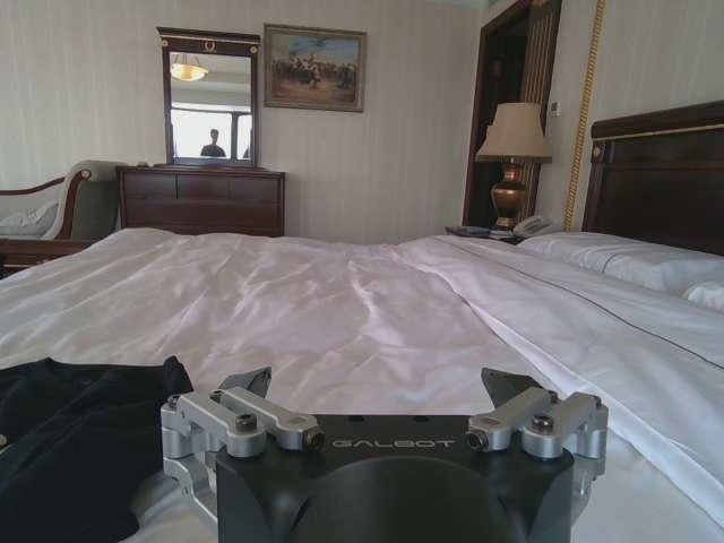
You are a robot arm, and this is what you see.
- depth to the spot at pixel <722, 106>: 1.46 m
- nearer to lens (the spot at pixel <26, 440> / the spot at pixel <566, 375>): the spot at pixel <26, 440>
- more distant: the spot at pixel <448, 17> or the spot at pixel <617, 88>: the spot at pixel <448, 17>
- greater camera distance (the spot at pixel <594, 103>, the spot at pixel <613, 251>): the spot at pixel <594, 103>
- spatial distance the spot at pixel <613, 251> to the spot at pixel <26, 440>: 1.61 m
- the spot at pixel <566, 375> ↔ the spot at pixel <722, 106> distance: 1.46 m
